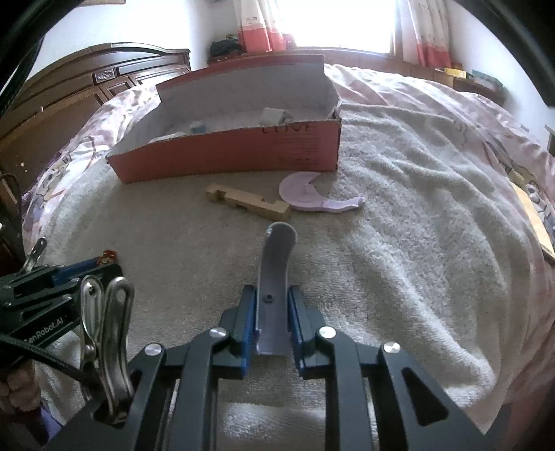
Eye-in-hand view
| farther of pixel (131, 147) and pixel (379, 158) | pixel (131, 147) |
| pixel (314, 78) distance to camera | 9 in |
| deeper of pixel (204, 151) and pixel (423, 274) | pixel (204, 151) |
| camera depth of pixel (118, 129) | 19 in |
| pixel (362, 190) z distance from camera | 7 in |
| point-to-point distance pixel (423, 274)–pixel (314, 78) | 11 in |
